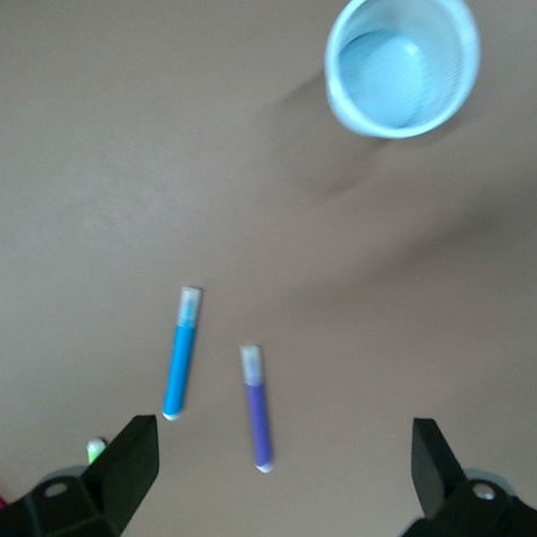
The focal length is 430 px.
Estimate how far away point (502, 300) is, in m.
0.403
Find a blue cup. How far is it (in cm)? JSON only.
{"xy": [402, 64], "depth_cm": 34.8}
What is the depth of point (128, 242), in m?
0.387
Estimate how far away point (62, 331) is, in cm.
40.7
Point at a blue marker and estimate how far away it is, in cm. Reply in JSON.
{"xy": [181, 352], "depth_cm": 40.3}
